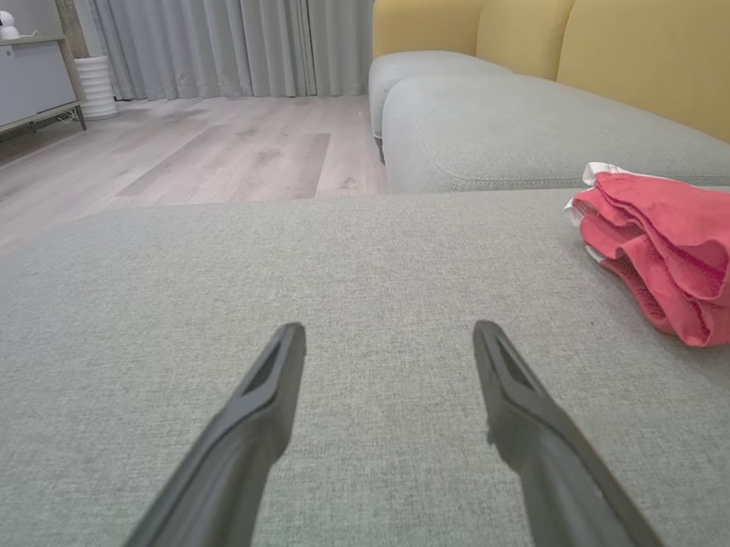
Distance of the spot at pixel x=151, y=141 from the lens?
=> The depth is 230.3 cm.
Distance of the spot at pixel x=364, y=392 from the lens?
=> The depth is 19.3 cm.
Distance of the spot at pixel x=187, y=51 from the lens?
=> The depth is 338.5 cm.
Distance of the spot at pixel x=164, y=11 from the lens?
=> The depth is 325.5 cm.
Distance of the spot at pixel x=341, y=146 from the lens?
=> The depth is 209.4 cm.
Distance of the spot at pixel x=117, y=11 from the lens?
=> The depth is 323.4 cm.
